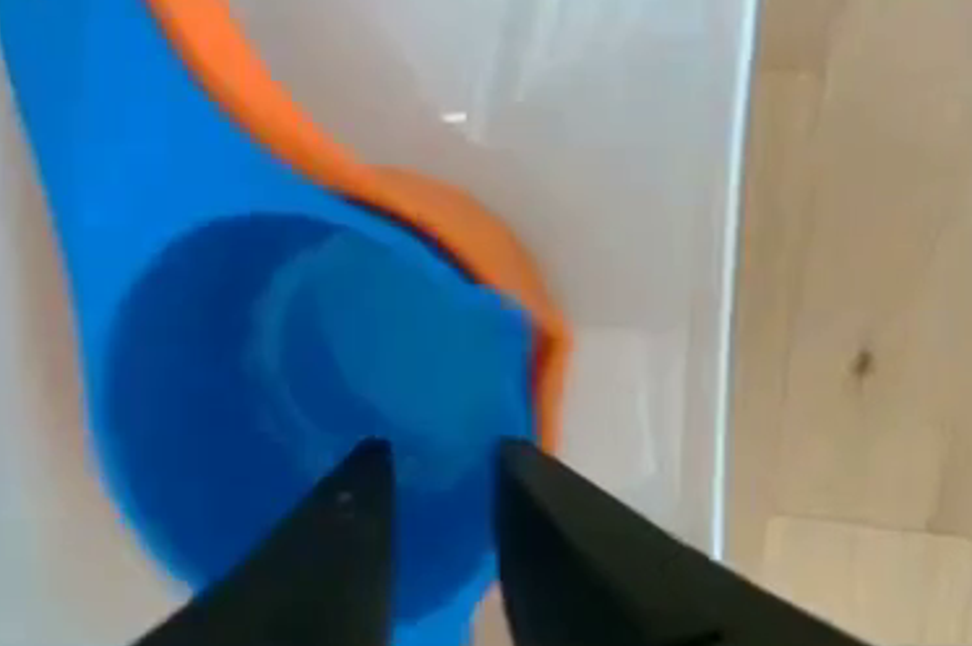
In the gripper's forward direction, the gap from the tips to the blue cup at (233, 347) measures 3.9 cm.
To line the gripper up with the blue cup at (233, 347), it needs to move 3.6 cm to the left.
